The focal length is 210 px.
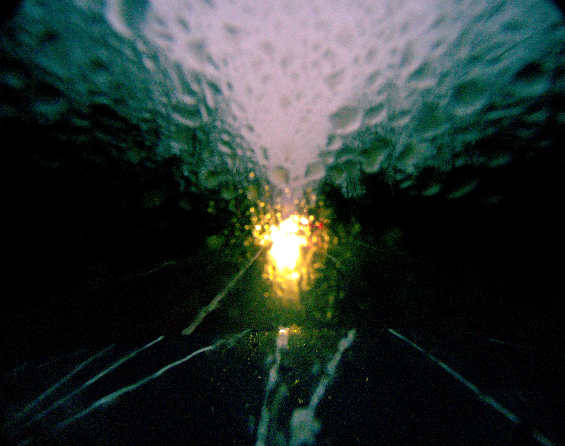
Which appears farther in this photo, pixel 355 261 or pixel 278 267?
pixel 355 261

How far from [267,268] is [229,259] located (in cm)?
353

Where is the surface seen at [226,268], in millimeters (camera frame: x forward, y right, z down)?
(8056, -2170, 1791)

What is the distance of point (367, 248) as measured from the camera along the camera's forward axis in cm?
1332

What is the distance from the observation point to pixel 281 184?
73014 millimetres

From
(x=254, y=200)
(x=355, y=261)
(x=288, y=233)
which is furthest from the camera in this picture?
(x=254, y=200)

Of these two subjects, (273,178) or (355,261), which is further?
(273,178)

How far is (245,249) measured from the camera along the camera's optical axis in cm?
1437

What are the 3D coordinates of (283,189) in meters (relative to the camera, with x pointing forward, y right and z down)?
(71.98, 0.55, -11.53)

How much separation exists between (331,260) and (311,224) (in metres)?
16.1

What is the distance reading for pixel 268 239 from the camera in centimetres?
2089

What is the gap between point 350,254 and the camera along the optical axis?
10.4m

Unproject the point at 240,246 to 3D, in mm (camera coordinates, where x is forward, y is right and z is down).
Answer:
(16735, -3428, 1888)

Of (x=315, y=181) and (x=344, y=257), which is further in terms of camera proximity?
(x=315, y=181)

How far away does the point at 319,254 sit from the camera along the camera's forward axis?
1037 cm

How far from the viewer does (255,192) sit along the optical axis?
46316 millimetres

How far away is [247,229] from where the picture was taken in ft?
157

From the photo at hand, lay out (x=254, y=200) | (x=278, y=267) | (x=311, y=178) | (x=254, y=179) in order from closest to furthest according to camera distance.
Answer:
(x=278, y=267) < (x=254, y=179) < (x=254, y=200) < (x=311, y=178)

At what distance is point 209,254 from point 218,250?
1.45 metres

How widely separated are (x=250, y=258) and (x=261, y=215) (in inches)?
2346

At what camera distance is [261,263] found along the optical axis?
8620mm

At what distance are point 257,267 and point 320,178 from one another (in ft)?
216

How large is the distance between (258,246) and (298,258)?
6564 mm
